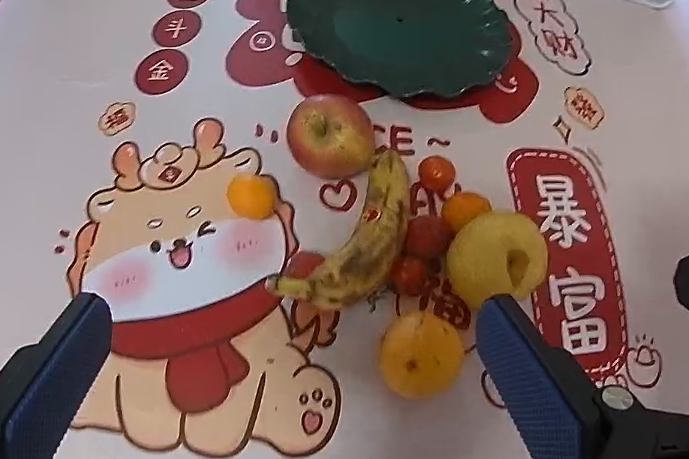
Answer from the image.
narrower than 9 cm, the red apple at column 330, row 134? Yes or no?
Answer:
Yes
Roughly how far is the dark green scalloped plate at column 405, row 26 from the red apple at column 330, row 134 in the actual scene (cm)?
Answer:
20.4 cm
